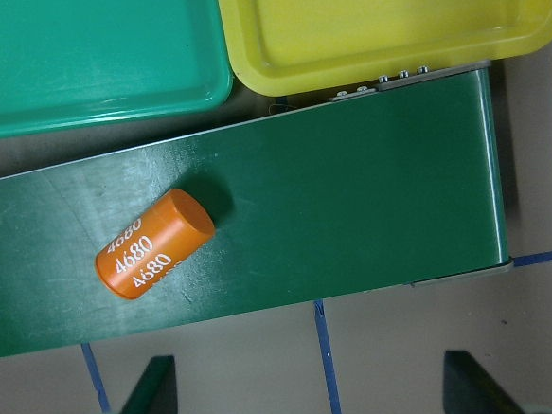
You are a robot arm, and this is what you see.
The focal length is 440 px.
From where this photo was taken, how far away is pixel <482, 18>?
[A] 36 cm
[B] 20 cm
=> A
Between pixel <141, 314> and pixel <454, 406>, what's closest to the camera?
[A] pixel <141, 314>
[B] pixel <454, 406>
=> B
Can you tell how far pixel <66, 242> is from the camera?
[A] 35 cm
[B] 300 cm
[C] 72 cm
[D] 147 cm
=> A
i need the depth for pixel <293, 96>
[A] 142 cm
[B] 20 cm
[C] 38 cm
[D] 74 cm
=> C
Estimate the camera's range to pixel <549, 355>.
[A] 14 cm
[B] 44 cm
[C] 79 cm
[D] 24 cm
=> B
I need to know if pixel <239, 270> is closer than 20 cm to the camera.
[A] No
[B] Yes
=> A
